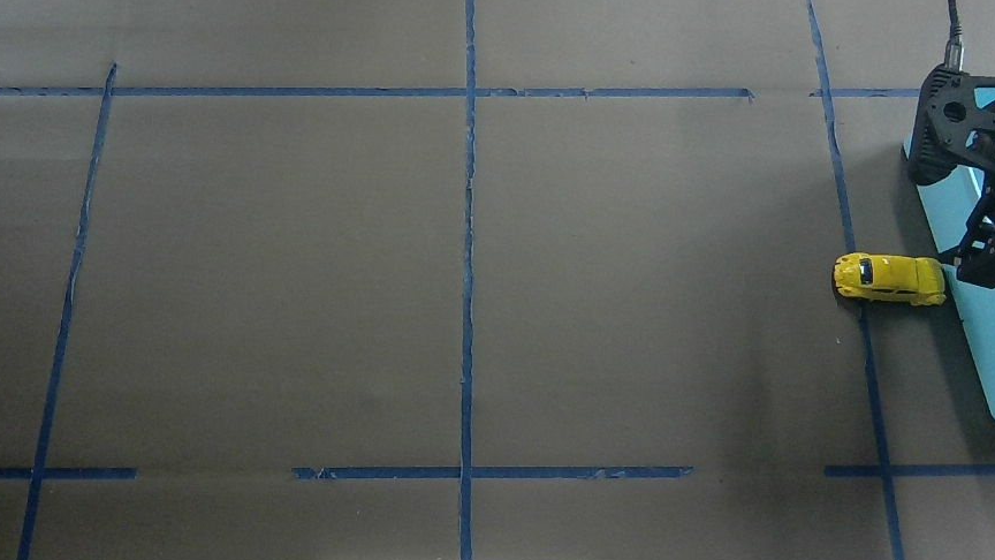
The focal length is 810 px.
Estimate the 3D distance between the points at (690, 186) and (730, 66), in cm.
15.6
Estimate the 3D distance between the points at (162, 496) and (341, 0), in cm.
55.4
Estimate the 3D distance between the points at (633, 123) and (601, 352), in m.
0.256
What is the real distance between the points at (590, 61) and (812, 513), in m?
0.508
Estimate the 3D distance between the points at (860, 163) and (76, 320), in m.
0.832
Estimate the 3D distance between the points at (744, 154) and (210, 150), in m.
0.577
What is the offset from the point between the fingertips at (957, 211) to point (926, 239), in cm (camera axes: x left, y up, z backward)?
-5.0, -3.3, -14.1
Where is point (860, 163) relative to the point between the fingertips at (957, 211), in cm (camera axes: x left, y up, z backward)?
0.3, 4.7, -17.4
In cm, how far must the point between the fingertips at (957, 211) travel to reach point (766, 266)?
18.7
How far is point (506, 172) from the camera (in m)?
0.864
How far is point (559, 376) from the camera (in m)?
0.791
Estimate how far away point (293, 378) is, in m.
0.788
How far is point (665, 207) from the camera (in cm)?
85.3
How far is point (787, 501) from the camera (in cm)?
74.9
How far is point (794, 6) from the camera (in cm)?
94.1
